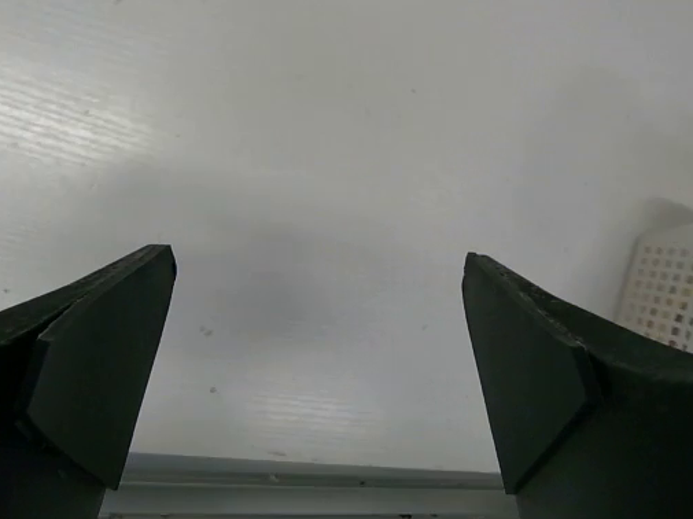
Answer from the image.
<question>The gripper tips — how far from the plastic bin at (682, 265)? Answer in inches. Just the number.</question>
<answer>15.6</answer>
